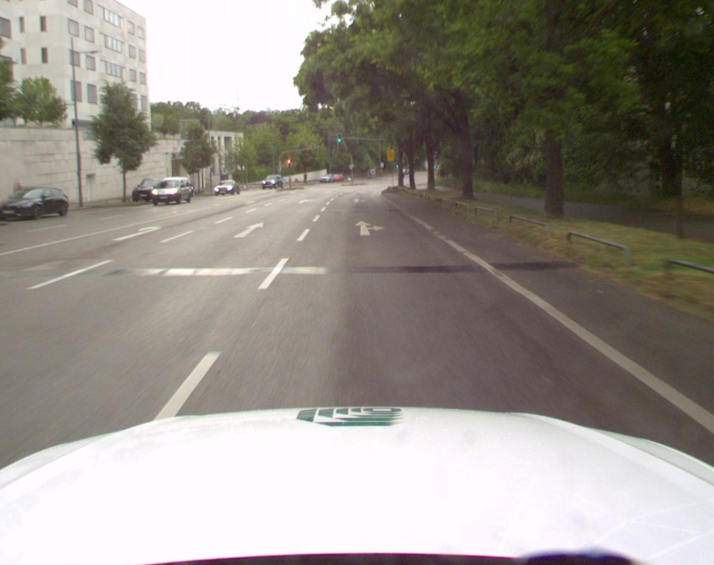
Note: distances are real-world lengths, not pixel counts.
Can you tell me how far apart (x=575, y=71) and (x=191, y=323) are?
540 inches

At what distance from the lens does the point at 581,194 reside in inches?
1011

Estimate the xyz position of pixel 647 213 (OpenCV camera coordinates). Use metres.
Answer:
(8.46, -2.05, 18.82)

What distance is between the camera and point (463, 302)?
7.88m

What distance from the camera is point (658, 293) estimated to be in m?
7.62

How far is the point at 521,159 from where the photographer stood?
3504 cm

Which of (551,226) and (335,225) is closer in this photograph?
(551,226)

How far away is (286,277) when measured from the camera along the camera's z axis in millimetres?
9755

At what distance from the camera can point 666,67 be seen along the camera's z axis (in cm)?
1993

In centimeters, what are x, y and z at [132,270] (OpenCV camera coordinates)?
(-383, -23, 1089)

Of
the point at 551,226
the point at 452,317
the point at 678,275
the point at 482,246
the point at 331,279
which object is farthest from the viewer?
the point at 551,226

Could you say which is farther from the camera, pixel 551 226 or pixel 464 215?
pixel 464 215

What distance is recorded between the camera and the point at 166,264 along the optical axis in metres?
11.8

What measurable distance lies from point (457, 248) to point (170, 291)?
20.8ft

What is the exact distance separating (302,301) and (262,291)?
1.01m

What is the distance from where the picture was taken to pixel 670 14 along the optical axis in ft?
48.3

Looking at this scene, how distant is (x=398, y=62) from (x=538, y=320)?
802cm

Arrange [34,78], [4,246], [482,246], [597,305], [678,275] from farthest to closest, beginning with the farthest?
1. [34,78]
2. [4,246]
3. [482,246]
4. [678,275]
5. [597,305]

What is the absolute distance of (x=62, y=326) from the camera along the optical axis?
6.89 meters

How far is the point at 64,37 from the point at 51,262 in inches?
2101

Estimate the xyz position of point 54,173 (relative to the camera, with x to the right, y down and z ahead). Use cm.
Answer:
(-2206, -785, 4530)

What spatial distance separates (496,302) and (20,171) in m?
40.9

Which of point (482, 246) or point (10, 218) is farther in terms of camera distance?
point (10, 218)
